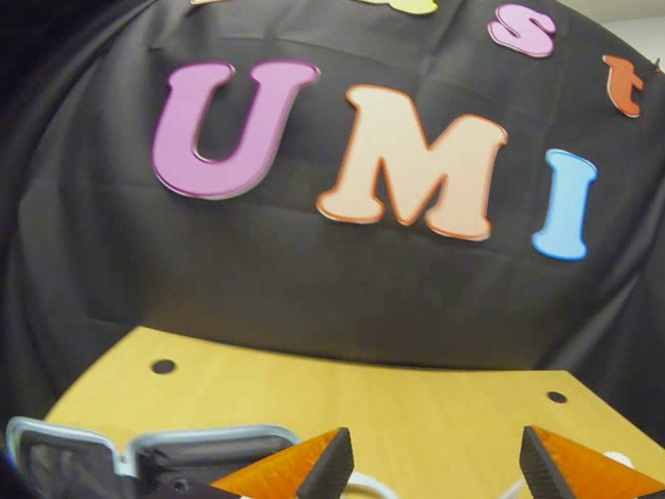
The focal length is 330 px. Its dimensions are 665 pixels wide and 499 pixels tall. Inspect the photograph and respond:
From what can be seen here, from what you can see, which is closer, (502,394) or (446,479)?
(446,479)

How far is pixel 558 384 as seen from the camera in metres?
0.582

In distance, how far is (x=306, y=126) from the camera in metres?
0.571

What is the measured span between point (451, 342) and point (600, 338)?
0.422m

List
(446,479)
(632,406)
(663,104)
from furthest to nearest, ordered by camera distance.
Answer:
1. (663,104)
2. (632,406)
3. (446,479)

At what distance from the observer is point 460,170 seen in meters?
0.584

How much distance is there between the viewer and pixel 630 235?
0.598 metres

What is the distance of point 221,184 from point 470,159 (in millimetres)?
474

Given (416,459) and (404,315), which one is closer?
(416,459)

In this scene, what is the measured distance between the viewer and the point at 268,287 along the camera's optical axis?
0.628m

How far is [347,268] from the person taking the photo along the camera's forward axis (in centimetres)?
61.7

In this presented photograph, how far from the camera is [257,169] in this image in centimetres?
58.0

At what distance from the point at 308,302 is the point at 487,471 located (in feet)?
1.514

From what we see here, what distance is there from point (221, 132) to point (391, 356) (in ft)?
2.028

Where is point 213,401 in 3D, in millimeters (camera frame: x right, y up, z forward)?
(-217, -261, 465)

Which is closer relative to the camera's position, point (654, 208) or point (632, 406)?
point (632, 406)

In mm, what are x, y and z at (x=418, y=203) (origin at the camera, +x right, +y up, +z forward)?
(156, 100, 594)

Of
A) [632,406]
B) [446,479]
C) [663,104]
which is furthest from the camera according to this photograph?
[663,104]

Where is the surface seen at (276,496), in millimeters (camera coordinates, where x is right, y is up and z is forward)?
(-26, -82, 74)

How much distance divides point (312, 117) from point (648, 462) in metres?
0.983

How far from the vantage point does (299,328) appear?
2.112 feet

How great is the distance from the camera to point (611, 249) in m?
0.596

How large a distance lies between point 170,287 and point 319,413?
1.365ft
